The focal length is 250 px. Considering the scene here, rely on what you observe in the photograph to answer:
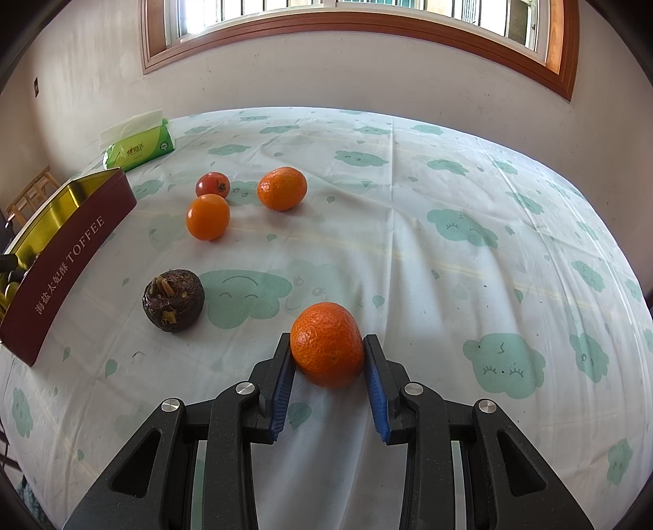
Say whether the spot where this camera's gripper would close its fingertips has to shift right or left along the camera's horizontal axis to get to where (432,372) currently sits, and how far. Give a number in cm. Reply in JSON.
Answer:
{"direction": "right", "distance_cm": 5.5}

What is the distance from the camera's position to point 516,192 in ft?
0.86

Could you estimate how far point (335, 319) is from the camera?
0.10 metres

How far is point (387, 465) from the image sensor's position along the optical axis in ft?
0.29

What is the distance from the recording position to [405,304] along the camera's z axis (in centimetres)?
14.5

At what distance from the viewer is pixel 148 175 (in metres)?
0.28

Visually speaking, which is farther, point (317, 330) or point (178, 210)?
point (178, 210)

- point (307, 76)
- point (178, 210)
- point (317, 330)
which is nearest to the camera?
point (317, 330)

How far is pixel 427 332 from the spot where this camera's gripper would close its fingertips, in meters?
0.06

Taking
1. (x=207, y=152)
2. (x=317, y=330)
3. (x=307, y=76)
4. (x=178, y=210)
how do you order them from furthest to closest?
(x=307, y=76), (x=207, y=152), (x=178, y=210), (x=317, y=330)

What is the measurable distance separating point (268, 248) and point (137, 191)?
0.787 ft

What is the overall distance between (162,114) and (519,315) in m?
0.53

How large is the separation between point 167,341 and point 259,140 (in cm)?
31.4

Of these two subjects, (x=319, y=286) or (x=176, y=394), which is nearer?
(x=176, y=394)

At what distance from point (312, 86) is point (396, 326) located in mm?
753

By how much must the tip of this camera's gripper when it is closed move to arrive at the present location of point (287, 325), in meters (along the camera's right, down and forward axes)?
(-0.023, -0.009, 0.008)

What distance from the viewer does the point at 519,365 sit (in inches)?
4.54

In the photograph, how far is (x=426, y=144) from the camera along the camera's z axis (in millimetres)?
334

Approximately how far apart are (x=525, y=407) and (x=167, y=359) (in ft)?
0.70

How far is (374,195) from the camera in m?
0.22

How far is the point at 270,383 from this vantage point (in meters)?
0.08

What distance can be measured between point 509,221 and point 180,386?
31.4 cm

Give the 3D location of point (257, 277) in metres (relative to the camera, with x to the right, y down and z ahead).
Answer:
(-0.045, 0.001, 0.158)

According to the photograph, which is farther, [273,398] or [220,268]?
[220,268]

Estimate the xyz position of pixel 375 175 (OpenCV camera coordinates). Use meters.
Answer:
(0.052, -0.107, 0.250)

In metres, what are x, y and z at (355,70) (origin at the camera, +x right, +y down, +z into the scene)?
(0.079, -0.579, 0.530)

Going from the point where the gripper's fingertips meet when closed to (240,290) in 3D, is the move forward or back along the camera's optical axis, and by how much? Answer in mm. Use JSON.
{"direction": "forward", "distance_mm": 22}
